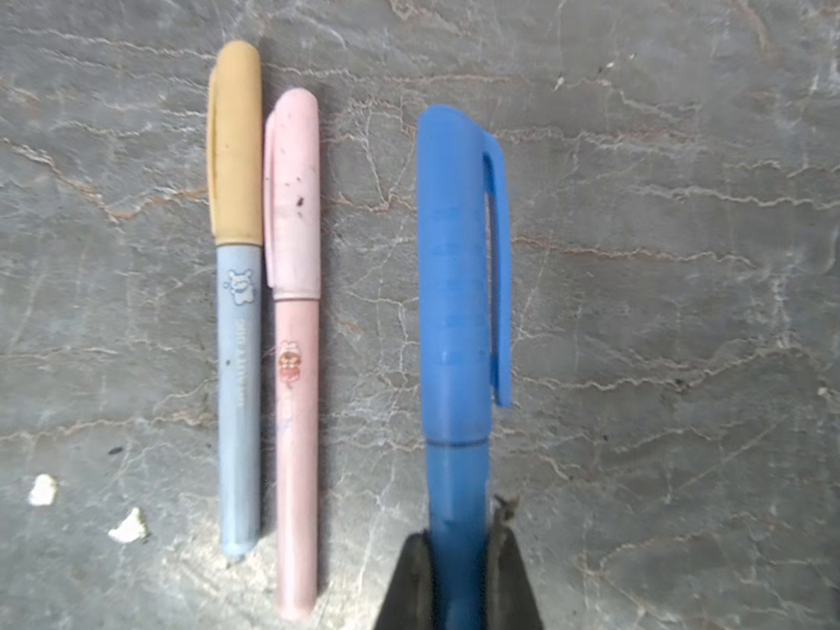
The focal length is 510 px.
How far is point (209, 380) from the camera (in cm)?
15.2
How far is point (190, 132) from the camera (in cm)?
16.2
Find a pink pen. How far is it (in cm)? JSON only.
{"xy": [291, 130], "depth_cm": 14.7}
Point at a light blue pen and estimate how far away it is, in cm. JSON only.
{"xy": [237, 111], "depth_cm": 15.0}
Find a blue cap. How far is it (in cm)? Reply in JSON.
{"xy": [465, 285], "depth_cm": 9.0}
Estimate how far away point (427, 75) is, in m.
0.158
